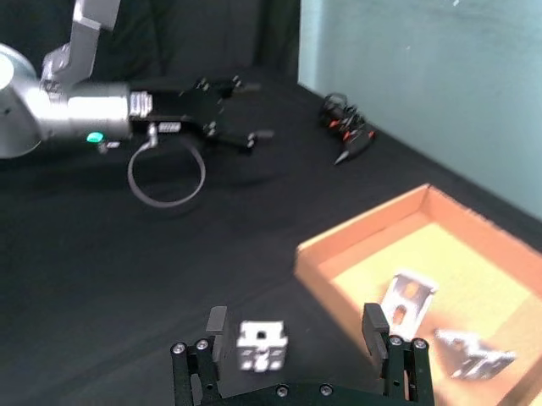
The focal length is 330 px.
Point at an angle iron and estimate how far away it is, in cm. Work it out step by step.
Location: (262, 346)
Opposite edges: (262, 321), (262, 372)
Size in the image = 372 - 321 = 51 px
True size ~ 4.1 cm
Depth = focal length * true size / size in the image = 330 * 4.1 / 51 = 26.5 cm
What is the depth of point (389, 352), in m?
0.131
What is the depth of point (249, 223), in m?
0.396
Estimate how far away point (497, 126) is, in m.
0.691
